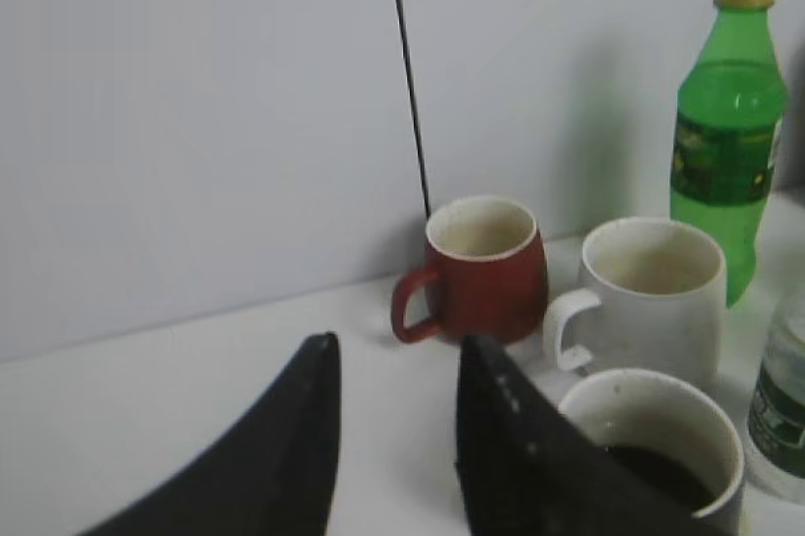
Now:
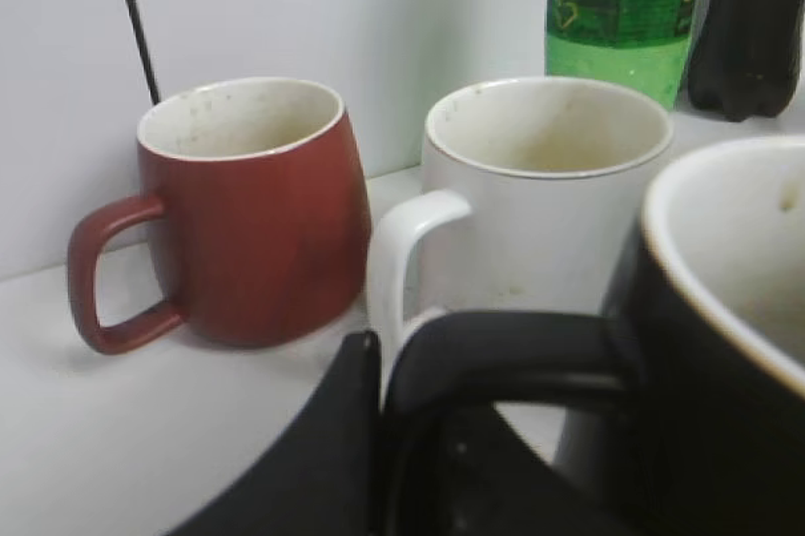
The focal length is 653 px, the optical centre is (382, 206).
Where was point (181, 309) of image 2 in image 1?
[441, 323]
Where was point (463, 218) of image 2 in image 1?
[597, 307]
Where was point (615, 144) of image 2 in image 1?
[697, 267]
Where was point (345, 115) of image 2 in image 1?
[537, 232]
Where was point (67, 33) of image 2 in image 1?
[387, 165]
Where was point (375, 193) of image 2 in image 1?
[553, 254]
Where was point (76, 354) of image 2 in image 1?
[386, 339]
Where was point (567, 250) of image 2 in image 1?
[650, 331]
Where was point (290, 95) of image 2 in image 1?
[506, 209]
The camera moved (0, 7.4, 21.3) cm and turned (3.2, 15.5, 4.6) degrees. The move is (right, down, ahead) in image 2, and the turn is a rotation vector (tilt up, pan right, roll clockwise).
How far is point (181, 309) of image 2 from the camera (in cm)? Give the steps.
In image 1: (441, 323)
Lens distortion: small
Corrected for the turn = (441, 323) rotated by (-3.2, -15.5, -4.6) degrees = (274, 365)
Parallax in x = 274 - 181 = 93 px
Pixels from centre = 274 - 382 = -108 px
Depth = (focal length * move right - pixels from centre * move ahead) / parallax = (653 * 0 - (-108) * 21.3) / 93 = (0 - (-2300.4)) / 93 = 2300.4 / 93 = 24.7 cm
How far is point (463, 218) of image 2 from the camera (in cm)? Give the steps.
In image 1: (597, 307)
Lens distortion: small
Corrected for the turn = (597, 307) rotated by (-3.2, -15.5, -4.6) degrees = (423, 329)
Parallax in y = 329 - 218 = 111 px
Pixels from centre = 329 - 206 = 123 px
Depth = (focal length * move down - pixels from centre * move ahead) / parallax = (653 * 7.4 - 123 * 21.3) / 111 = (4832.2 - 2619.9) / 111 = 2212.3 / 111 = 19.9 cm
